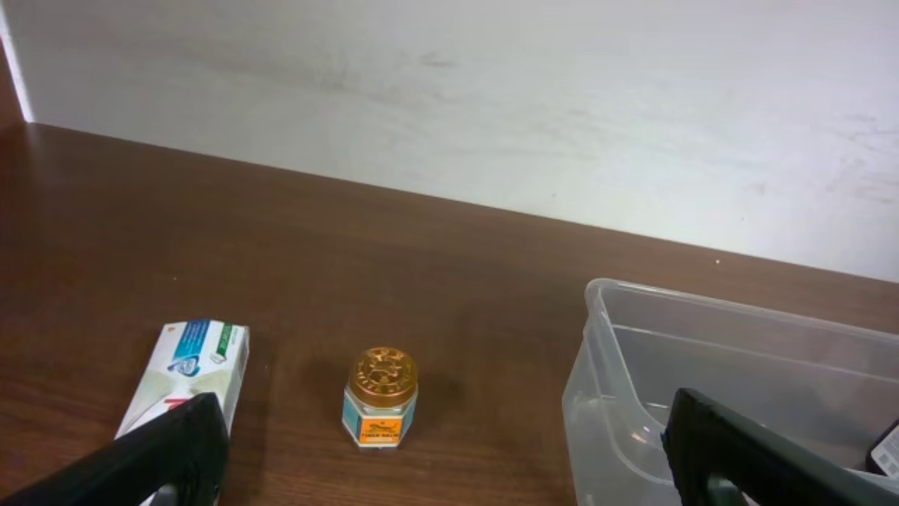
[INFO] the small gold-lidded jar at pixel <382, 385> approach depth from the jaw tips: 12.6 cm
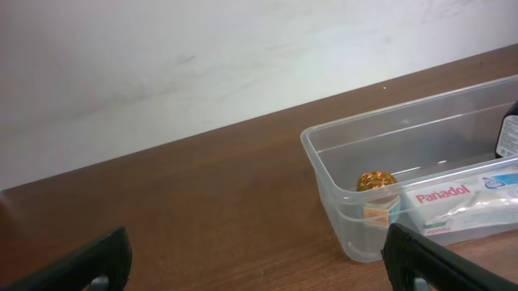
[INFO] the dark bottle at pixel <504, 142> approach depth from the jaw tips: 21.0 cm
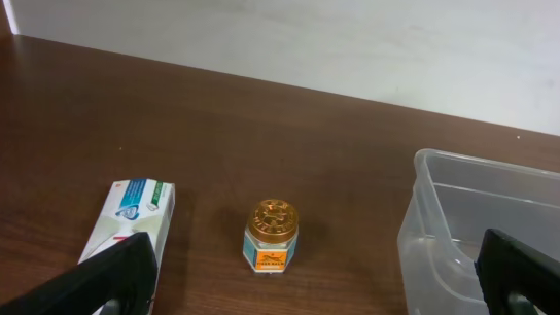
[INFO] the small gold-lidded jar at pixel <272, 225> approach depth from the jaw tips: 12.7 cm
